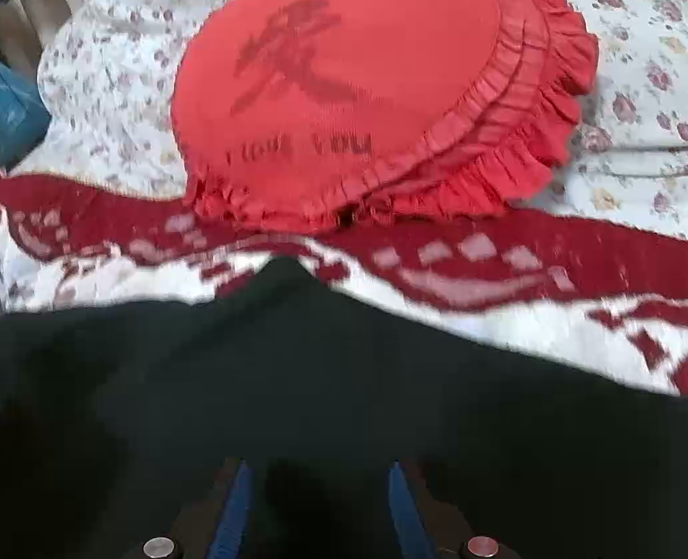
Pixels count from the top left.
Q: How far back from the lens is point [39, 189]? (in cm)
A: Its depth is about 46.7 cm.
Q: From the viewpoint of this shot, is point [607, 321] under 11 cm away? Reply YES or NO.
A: NO
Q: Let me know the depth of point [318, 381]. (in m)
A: 0.162 m.
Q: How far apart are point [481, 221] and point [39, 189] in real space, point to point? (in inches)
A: Best guess: 22.6 in.
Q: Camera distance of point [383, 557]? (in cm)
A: I'd say 10.5 cm.
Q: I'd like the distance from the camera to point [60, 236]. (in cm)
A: Estimated at 43.9 cm.
